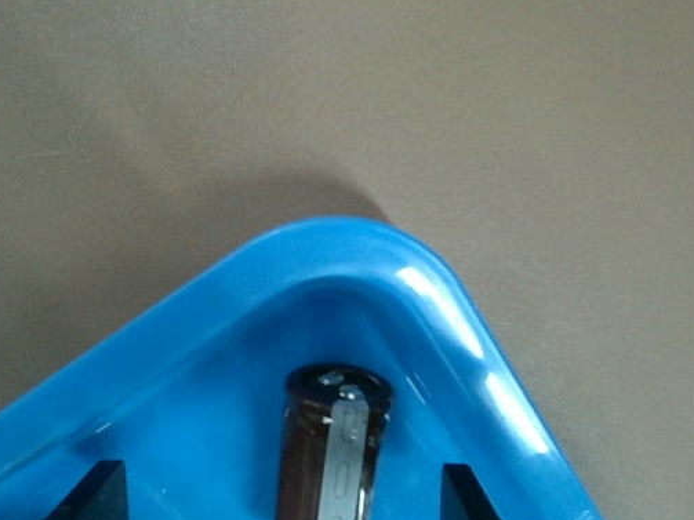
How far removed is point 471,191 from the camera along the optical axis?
0.155 metres

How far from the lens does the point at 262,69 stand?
14.1 cm

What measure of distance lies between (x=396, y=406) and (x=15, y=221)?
0.121 meters

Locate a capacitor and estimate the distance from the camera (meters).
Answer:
[331,486], 0.133 meters

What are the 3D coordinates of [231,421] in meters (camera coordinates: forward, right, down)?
(0.158, -0.035, 0.049)

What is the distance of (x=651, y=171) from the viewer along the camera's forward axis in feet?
0.527

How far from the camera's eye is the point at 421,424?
0.166m

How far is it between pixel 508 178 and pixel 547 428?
6.9 cm

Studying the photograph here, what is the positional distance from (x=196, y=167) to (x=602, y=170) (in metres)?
0.115

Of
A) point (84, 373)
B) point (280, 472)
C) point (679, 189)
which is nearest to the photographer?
point (84, 373)

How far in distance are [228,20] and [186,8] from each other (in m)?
0.011

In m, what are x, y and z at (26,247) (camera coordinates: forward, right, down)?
(0.142, -0.088, -0.003)

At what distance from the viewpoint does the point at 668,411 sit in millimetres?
178

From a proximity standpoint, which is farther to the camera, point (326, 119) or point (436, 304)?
point (326, 119)

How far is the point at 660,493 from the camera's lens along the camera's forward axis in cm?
18.5

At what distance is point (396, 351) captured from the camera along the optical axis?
0.515 feet

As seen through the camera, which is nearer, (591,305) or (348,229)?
(348,229)

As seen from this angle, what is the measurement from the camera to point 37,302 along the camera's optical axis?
0.146m
